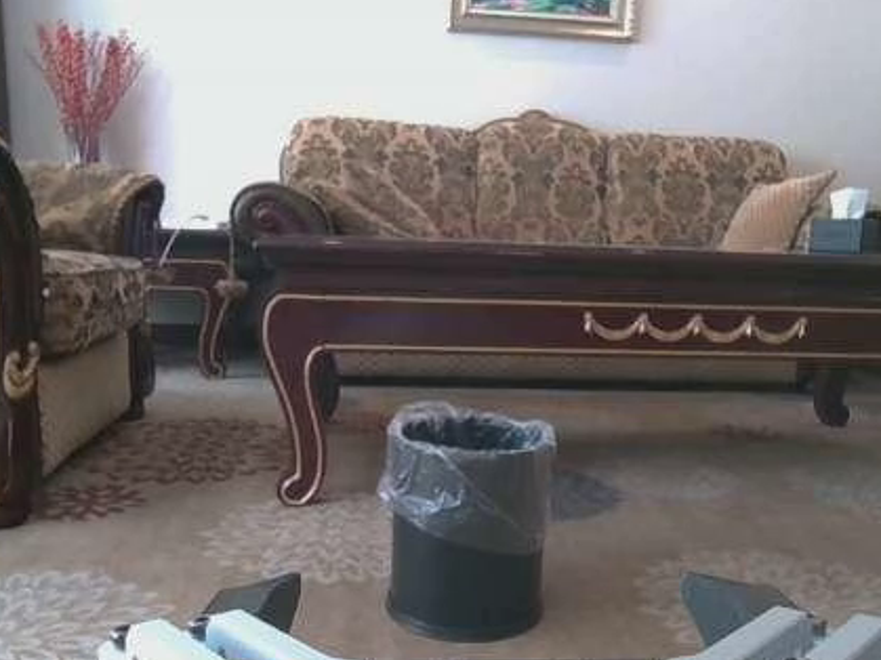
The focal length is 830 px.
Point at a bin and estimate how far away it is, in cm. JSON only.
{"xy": [469, 518], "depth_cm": 107.0}
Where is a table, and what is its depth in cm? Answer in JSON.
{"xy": [675, 286], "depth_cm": 160.5}
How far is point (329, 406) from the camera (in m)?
2.246
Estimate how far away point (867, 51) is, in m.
3.672
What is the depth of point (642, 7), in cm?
354.4
